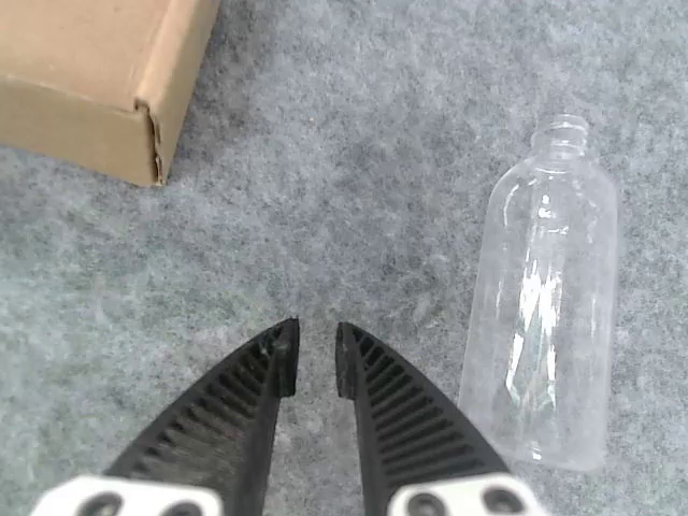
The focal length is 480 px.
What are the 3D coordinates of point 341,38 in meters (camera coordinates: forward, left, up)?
(0.174, 0.004, 0.079)

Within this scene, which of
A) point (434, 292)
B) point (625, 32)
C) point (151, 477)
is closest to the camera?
point (151, 477)

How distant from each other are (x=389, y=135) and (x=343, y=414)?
9.6 cm

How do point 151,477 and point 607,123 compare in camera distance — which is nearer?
point 151,477

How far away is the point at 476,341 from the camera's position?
16.9 cm

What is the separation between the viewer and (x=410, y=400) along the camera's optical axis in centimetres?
10.5

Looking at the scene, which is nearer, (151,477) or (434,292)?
(151,477)

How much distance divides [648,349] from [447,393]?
0.092m

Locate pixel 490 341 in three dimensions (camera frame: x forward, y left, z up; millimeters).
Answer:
(170, -48, -29)

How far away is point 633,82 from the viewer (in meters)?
0.217

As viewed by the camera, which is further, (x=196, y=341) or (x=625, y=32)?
(x=625, y=32)

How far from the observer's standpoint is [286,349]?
117 millimetres

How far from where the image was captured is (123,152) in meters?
0.123

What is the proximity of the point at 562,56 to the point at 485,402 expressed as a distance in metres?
0.147

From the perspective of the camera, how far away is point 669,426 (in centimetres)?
19.2

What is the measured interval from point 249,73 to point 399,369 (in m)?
0.108

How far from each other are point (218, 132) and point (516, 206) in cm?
11.1

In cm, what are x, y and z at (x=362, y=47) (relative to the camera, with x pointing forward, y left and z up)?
(17.6, -0.3, 7.6)

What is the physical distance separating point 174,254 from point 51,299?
3.4cm

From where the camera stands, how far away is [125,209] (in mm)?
142

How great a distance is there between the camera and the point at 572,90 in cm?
20.4

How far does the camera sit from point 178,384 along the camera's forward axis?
0.139 metres

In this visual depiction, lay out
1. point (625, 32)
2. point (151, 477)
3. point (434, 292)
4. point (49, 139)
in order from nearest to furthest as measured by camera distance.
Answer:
point (151, 477), point (49, 139), point (434, 292), point (625, 32)
